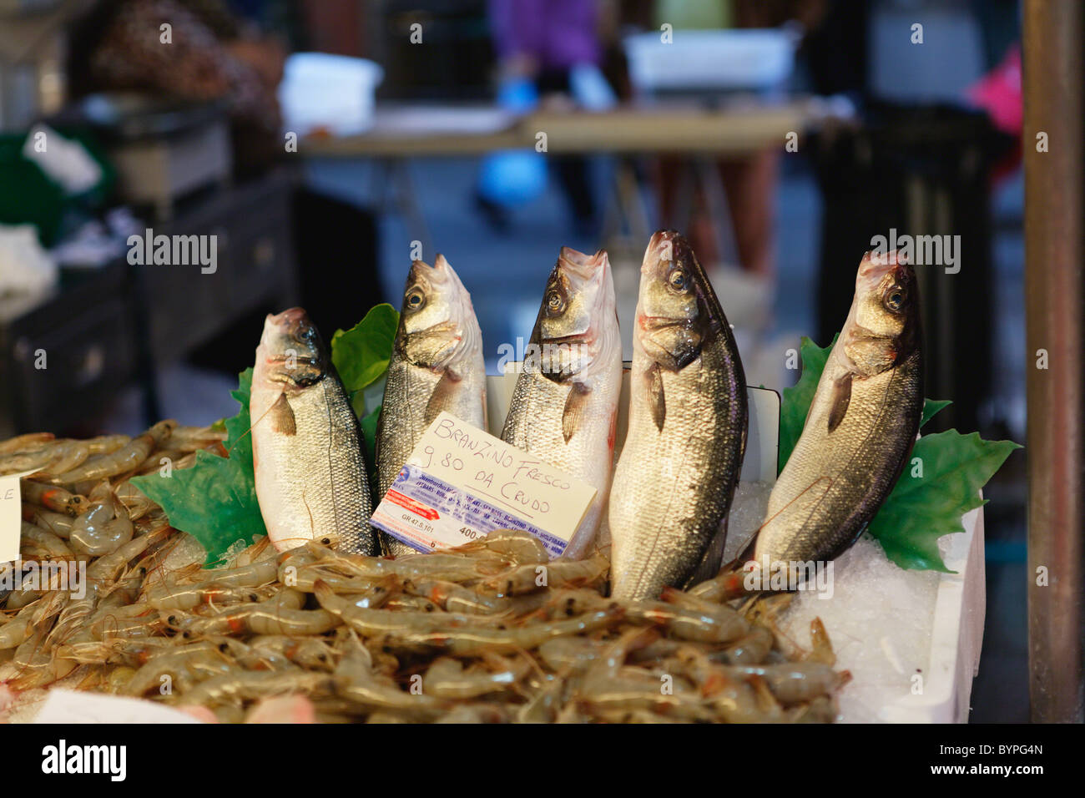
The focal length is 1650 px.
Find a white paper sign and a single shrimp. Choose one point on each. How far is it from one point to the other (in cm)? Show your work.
White paper sign: at (478, 491), depth: about 117.2 cm
Single shrimp: at (255, 686), depth: about 102.7 cm
Offset across the image: about 17.6 cm
Depth offset = 117.2 - 102.7 = 14.5 cm
Total distance = sqrt(offset across the image^2 + depth offset^2) = sqrt(17.6^2 + 14.5^2) = 22.8 cm
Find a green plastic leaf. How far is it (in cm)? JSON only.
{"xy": [214, 487], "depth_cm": 125.0}
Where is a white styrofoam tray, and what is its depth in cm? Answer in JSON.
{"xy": [951, 585], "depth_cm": 114.0}
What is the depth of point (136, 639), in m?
1.114
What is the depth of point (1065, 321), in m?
1.057
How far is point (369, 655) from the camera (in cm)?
104.1
